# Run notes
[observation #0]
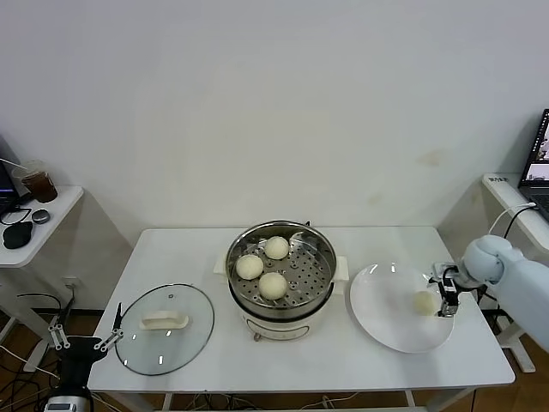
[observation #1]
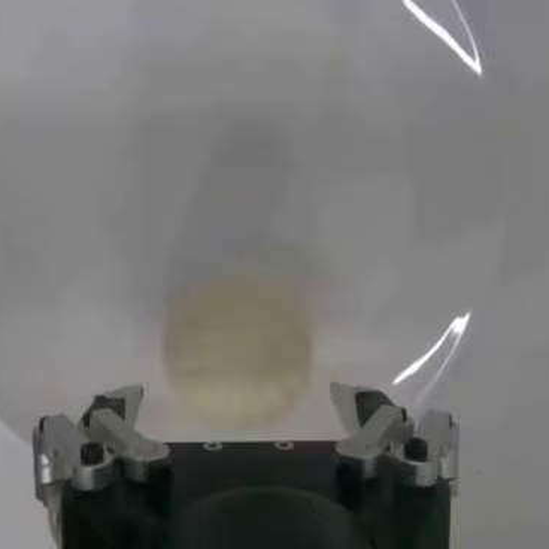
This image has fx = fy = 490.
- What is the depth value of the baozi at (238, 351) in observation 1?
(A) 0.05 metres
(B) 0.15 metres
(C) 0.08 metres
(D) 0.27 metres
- D
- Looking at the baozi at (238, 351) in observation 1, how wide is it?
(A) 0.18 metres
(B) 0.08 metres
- B
